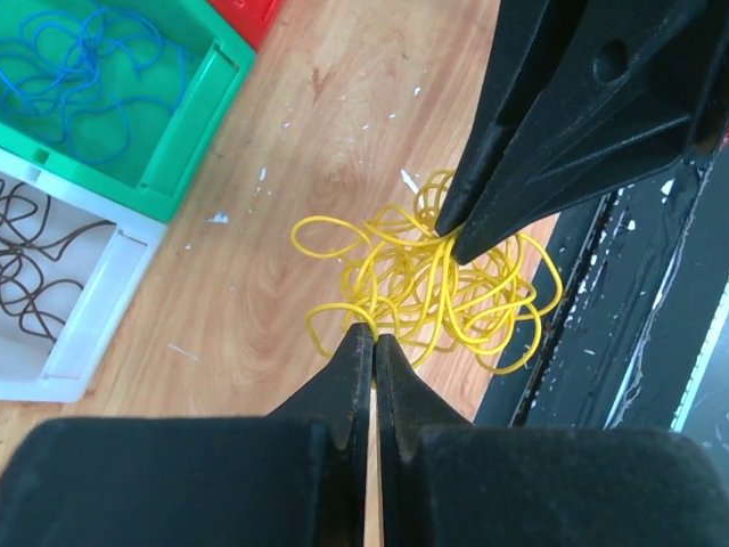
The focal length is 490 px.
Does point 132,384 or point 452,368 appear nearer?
point 132,384

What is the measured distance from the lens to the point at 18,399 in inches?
10.59

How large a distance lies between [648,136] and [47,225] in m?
0.336

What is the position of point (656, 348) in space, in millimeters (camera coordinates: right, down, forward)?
(231, 59, 381)

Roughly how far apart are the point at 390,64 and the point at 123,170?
195 mm

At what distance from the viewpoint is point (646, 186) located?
38.1 cm

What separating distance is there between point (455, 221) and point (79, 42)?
0.290 m

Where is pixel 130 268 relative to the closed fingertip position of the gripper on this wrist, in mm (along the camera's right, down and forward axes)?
(-142, -23, 146)

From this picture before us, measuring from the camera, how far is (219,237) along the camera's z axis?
0.337 meters

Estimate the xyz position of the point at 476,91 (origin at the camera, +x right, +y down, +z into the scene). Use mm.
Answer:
(83, -133, 360)

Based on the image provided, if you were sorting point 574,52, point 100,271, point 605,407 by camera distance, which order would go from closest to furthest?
1. point 574,52
2. point 100,271
3. point 605,407

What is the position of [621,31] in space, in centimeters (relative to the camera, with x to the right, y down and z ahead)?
(5.6, -5.2, 10.5)

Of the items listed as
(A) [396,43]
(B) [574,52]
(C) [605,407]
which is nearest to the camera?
(B) [574,52]

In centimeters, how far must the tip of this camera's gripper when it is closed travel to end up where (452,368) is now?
22.6

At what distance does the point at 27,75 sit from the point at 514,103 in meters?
0.319

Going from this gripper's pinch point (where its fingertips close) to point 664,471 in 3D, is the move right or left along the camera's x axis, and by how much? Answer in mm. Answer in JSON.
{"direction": "right", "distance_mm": 17}

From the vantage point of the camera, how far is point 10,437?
320mm

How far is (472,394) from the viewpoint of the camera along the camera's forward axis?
36.3 centimetres

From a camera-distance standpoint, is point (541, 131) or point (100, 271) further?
point (100, 271)

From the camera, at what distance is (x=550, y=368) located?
373 mm

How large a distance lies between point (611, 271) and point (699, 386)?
0.122 metres

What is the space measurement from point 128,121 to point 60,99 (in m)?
0.041

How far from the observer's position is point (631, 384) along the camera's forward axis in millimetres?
377

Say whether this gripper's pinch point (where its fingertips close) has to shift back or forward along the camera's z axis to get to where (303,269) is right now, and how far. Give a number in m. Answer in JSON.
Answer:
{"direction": "forward", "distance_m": 0.196}

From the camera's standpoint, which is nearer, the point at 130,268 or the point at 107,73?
the point at 130,268

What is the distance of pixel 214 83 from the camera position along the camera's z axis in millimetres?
297

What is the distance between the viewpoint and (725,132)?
0.449ft
